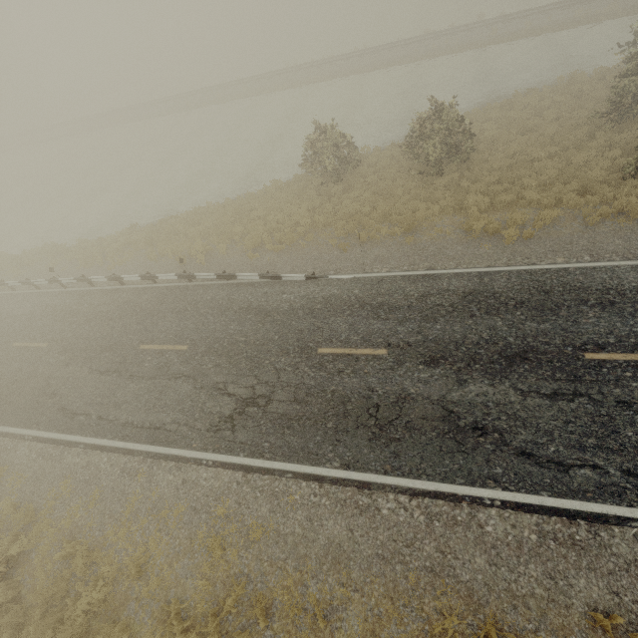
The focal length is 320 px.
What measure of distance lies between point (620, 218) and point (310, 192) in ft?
43.3

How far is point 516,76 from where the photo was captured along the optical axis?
2216 cm

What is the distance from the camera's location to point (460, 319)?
398 inches

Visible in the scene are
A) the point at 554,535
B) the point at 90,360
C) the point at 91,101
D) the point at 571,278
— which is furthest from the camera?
the point at 91,101

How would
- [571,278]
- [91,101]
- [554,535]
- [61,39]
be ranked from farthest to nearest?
[61,39] → [91,101] → [571,278] → [554,535]

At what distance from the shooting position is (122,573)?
800 centimetres

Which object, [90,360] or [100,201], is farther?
[100,201]

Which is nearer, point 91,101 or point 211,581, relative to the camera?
point 211,581

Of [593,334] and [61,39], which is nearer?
[593,334]

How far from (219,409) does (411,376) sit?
599 centimetres

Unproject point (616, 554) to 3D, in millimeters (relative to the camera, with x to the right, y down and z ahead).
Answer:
(5808, 4602, 6227)

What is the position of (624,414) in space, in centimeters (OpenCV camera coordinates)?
(713, 222, 745)

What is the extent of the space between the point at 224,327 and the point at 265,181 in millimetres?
12661

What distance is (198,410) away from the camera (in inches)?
404

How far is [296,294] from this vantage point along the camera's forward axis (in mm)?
12625

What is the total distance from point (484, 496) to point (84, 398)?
13.2 metres

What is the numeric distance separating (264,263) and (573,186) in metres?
13.3

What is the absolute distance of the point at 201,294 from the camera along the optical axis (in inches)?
552

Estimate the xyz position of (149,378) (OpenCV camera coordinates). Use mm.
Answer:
(-6156, 2148, 11555)

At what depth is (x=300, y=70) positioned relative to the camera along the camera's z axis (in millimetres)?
33812

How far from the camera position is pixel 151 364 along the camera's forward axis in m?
12.0

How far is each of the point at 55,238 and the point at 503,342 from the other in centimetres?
2893

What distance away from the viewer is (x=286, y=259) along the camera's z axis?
1456 cm
